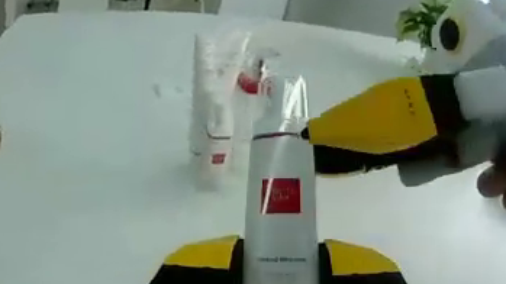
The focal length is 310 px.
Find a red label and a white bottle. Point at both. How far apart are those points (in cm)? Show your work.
Red label: pixel (279, 190), depth ≈ 11.0 cm
White bottle: pixel (281, 241), depth ≈ 9.6 cm
Difference across the image ≈ 1.5 cm
Depth difference = 11.0 − 9.6 = 1.4 cm
Straight-line distance = √(difference across the image² + depth difference²) = √(1.5² + 1.4²) = 2.1 cm
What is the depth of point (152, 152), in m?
0.39
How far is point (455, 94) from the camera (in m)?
0.12
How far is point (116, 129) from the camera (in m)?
0.41
